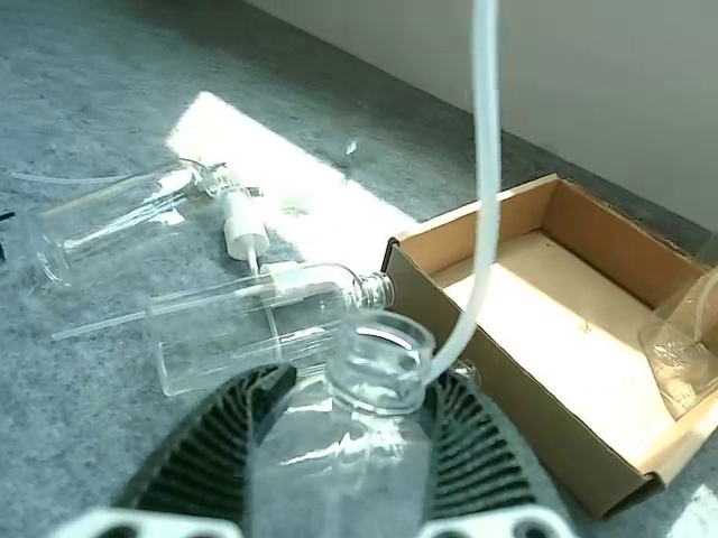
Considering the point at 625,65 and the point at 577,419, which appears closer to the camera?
the point at 577,419

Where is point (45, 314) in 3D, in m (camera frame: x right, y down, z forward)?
(-0.154, 0.021, 0.239)

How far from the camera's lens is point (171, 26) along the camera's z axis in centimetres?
52.3

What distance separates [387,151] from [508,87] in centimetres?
14.0

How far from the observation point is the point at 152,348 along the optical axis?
0.23 meters

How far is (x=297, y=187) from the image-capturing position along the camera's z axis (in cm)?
35.0

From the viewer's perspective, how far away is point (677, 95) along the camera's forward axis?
378 mm

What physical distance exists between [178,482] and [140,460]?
0.14m

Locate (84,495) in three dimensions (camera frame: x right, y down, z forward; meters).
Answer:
(-0.104, 0.082, 0.184)

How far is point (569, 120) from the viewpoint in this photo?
0.44 meters

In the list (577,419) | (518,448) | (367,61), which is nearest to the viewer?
(518,448)

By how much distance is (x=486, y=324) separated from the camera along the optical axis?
0.28 metres

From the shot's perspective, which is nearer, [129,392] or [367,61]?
[129,392]

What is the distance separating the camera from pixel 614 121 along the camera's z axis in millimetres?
414

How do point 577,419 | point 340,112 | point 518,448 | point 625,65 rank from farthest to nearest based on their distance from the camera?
point 340,112 → point 625,65 → point 577,419 → point 518,448

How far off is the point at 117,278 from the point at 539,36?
37.2cm

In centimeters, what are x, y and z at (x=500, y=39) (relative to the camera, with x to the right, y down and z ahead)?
(11.3, -20.1, 44.2)

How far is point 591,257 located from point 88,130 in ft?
1.17

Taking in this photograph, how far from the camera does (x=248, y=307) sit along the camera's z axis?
26.1 cm

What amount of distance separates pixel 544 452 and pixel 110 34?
51.8cm

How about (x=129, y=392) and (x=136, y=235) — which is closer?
(x=129, y=392)

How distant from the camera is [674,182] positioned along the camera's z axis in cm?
40.6

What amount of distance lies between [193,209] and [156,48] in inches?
10.00
